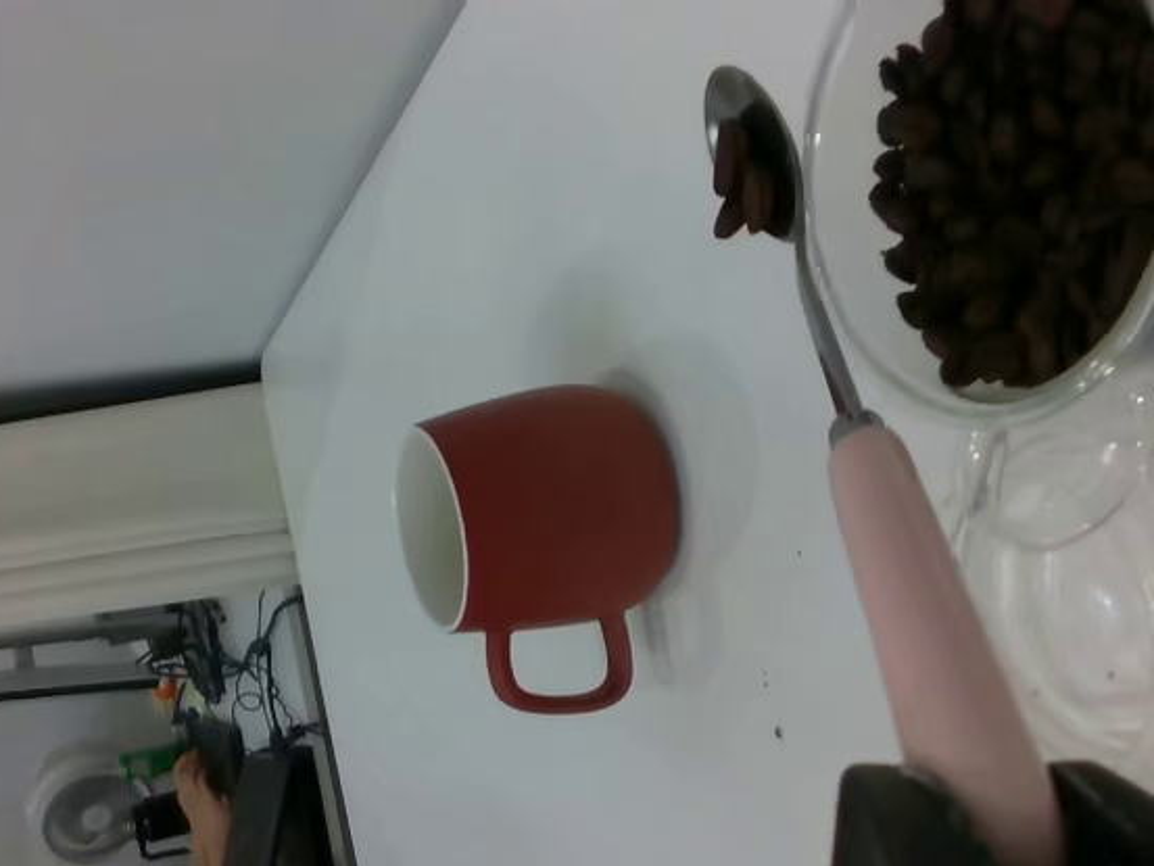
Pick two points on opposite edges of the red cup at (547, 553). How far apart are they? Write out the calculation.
Physical span ≈ 10.5 cm
Edge pixels: (414, 580), (678, 527)
Span in pixels = sqrt((678 - 414)^2 + (580 - 527)^2) = 269 px
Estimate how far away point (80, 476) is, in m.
1.023
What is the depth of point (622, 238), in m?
0.475
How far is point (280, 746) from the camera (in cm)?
159.6
